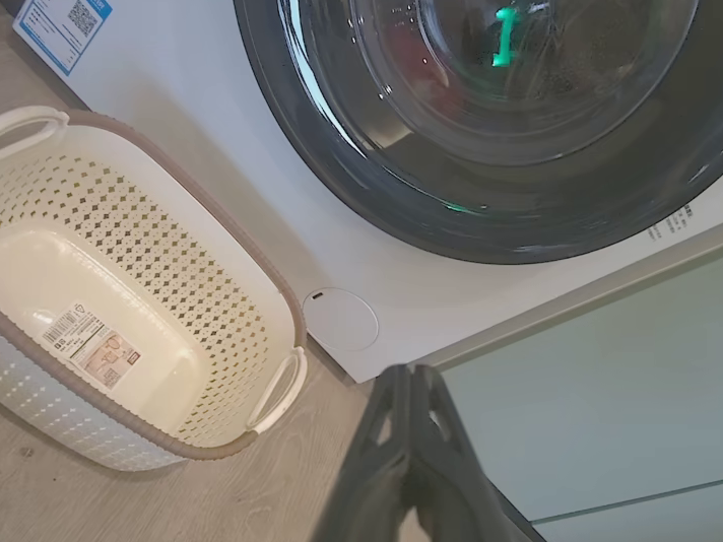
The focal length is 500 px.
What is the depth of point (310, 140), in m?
0.496
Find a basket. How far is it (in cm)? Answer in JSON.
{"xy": [100, 300], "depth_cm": 51.4}
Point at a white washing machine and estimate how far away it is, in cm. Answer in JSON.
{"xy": [465, 133], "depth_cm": 49.9}
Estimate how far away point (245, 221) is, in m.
0.620
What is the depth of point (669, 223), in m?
0.513
